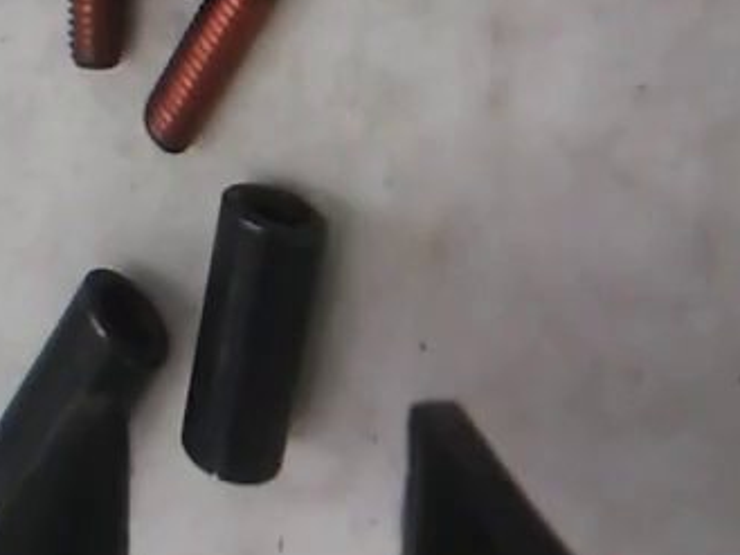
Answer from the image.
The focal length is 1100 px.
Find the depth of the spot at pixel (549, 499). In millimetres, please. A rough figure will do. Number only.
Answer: 187
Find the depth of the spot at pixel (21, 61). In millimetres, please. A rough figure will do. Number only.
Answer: 174
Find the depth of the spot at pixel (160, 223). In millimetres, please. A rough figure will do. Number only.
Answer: 180
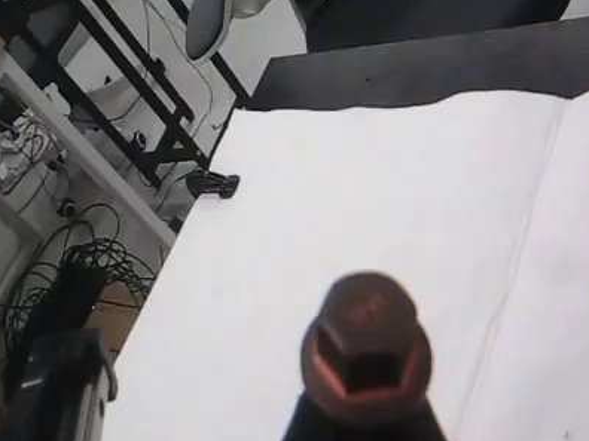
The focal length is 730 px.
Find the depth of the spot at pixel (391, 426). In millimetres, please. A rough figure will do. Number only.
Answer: 99
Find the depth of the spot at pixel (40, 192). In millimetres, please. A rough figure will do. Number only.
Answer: 1785
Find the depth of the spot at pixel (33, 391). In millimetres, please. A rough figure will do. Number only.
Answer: 167
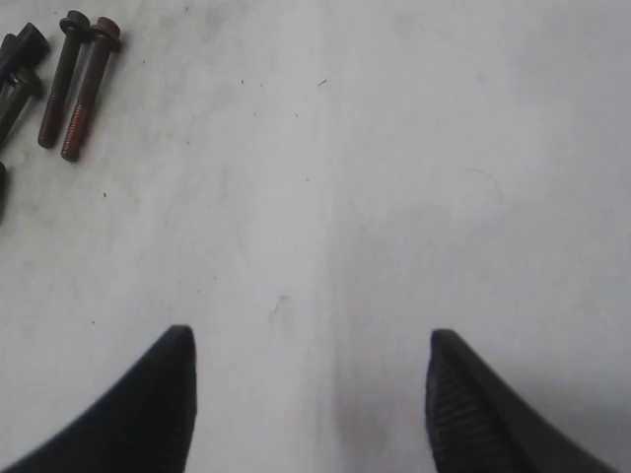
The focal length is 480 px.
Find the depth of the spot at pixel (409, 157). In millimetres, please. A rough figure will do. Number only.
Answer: 184
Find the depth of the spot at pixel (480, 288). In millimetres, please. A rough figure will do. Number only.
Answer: 159
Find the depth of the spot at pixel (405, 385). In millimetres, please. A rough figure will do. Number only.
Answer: 158
